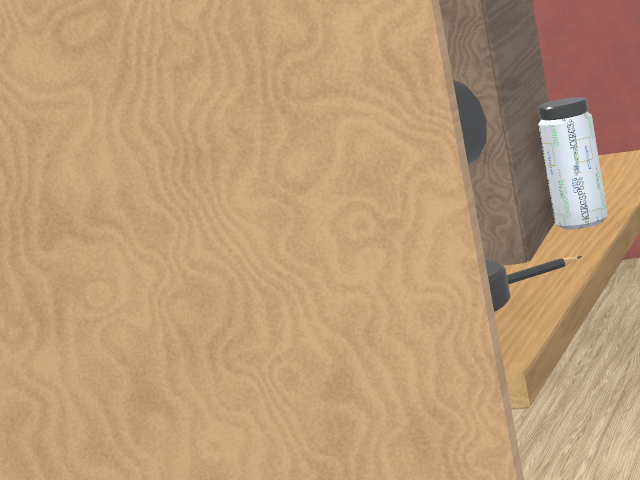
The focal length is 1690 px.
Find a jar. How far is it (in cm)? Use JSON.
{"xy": [572, 163], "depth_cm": 188.4}
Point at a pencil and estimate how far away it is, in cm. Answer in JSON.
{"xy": [540, 269], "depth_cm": 172.5}
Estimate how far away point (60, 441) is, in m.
1.433
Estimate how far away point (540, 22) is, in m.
4.713
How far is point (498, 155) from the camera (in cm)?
177.3
